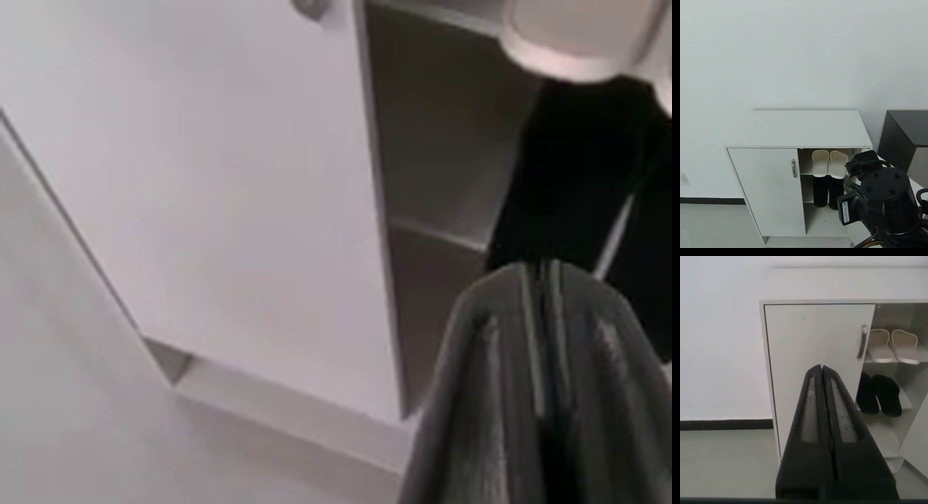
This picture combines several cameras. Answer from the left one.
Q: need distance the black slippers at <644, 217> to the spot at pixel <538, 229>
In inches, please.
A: 3.0 inches
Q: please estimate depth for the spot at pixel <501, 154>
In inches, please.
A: 31.7 inches
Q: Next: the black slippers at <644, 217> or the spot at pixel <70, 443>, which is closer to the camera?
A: the black slippers at <644, 217>
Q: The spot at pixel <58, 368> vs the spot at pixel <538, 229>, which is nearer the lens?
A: the spot at pixel <538, 229>
